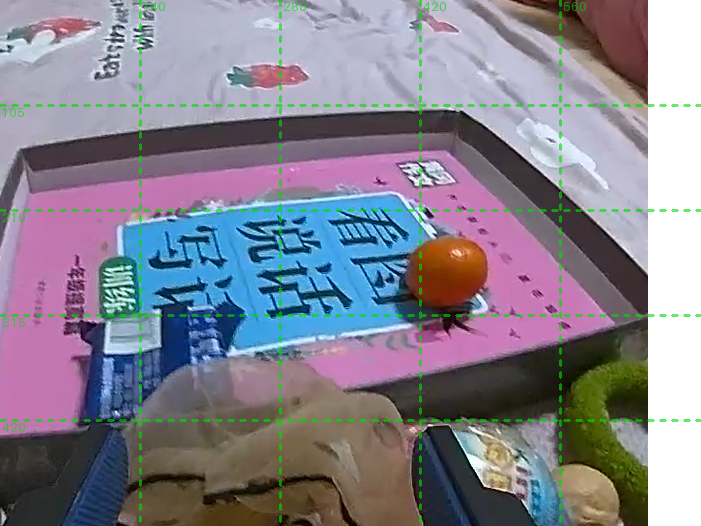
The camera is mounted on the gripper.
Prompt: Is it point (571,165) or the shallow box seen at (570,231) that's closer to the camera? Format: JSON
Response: {"value": "shallow box seen at (570,231)"}

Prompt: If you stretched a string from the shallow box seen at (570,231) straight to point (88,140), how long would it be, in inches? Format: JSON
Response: {"value_in": 11.5}

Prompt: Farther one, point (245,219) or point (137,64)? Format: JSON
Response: {"value": "point (137,64)"}

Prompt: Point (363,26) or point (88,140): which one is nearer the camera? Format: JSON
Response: {"value": "point (88,140)"}

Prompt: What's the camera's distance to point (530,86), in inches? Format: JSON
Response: {"value_in": 21.8}

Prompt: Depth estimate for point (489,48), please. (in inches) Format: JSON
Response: {"value_in": 24.9}

